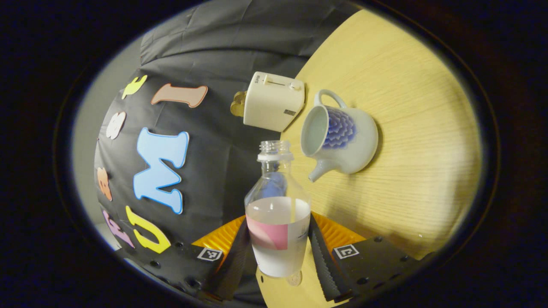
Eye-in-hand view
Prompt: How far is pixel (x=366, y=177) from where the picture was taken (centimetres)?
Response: 13.2 cm

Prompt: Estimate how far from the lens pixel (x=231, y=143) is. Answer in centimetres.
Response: 51.9 cm

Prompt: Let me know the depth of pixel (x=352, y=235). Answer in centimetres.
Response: 7.9 cm

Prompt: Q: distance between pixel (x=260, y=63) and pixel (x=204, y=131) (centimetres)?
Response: 47.4 cm

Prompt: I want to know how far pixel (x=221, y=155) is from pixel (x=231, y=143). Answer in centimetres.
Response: 6.7 cm

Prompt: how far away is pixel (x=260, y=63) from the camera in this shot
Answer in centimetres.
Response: 53.9 cm

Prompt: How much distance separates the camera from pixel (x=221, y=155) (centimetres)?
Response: 50.4 cm

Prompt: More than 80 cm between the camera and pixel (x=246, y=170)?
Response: no

